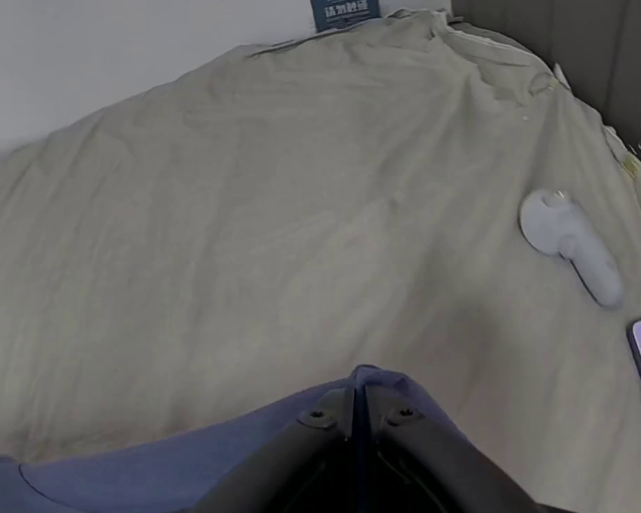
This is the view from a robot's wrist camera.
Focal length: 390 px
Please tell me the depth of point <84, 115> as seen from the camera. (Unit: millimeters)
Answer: 1029
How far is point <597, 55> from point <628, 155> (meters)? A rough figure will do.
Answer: 0.15
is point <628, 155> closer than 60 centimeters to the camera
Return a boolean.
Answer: True
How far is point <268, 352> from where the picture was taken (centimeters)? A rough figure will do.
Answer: 35
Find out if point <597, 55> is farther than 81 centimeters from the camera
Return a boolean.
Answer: False
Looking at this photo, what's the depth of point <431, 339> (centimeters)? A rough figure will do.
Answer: 32
